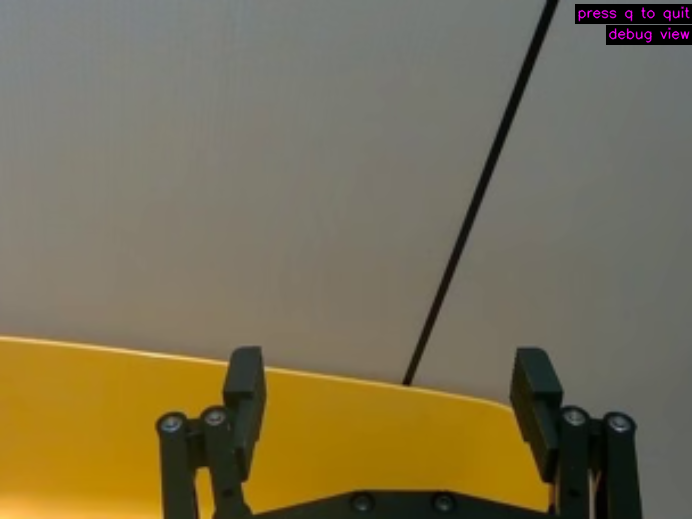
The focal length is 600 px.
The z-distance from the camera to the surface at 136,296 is 10.3 inches.
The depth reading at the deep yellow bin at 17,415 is 11.1 inches.
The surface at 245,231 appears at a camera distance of 9.5 inches.
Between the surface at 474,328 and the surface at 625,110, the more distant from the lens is the surface at 474,328.
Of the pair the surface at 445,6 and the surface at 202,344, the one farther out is the surface at 202,344.
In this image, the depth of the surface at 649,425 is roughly 12.4 inches.
